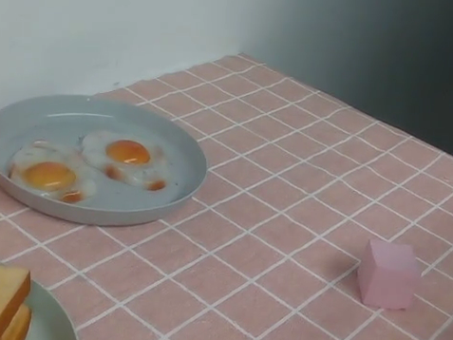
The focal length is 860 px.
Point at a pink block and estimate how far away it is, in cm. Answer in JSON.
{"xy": [389, 271], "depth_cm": 65.1}
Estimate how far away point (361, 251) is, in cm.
74.5
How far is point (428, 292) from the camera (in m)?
0.704
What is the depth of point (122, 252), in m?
0.661
